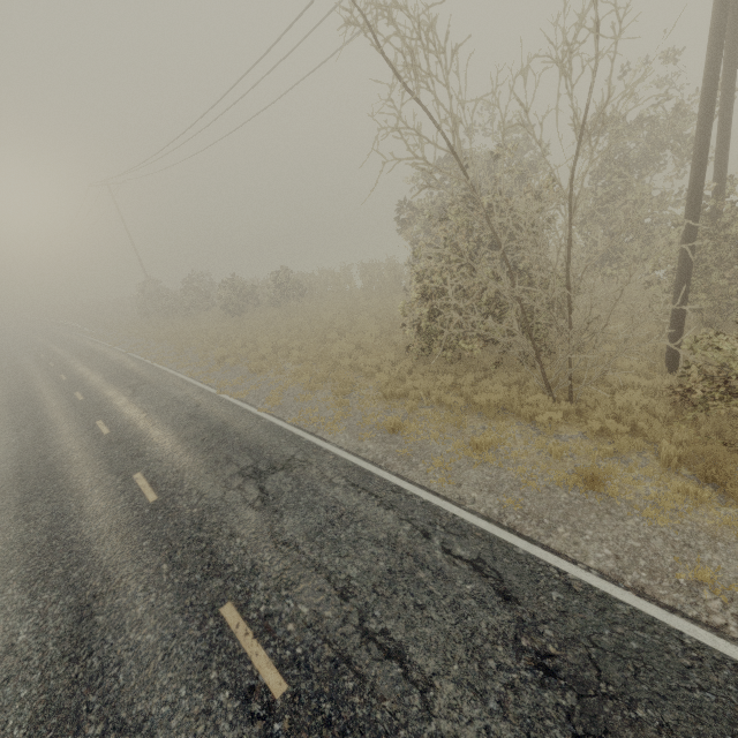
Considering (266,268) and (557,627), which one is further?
(266,268)

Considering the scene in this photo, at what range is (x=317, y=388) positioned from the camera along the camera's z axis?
12820 mm

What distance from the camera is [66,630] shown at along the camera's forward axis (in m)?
6.09

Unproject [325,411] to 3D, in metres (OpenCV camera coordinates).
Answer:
(-1.33, 1.29, 11.33)

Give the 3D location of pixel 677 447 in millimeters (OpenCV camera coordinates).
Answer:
(5868, 1503, 7020)

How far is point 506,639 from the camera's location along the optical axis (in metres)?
4.55

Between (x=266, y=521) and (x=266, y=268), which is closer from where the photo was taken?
(x=266, y=521)

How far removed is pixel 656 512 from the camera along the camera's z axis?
5.80m

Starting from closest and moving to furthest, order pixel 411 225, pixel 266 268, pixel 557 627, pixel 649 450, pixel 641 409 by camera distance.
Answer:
pixel 557 627 < pixel 649 450 < pixel 641 409 < pixel 411 225 < pixel 266 268

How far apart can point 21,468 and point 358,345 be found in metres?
12.2

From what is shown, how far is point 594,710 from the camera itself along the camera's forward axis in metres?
3.80

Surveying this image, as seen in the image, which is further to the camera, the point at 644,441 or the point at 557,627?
the point at 644,441

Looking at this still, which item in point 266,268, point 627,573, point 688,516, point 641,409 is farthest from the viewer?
point 266,268

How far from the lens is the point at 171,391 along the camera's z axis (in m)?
15.4

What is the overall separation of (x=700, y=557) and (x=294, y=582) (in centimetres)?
589

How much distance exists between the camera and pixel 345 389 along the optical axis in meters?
11.9

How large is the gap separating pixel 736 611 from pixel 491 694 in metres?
3.18

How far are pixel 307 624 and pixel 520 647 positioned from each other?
2.83 meters

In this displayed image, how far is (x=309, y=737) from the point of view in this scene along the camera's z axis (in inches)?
161

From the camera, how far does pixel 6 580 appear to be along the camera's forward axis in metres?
7.51

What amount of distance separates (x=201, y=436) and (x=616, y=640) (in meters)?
10.5

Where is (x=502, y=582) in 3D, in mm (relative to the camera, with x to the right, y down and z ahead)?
(1881, 3021, 5211)

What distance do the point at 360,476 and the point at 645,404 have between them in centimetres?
630
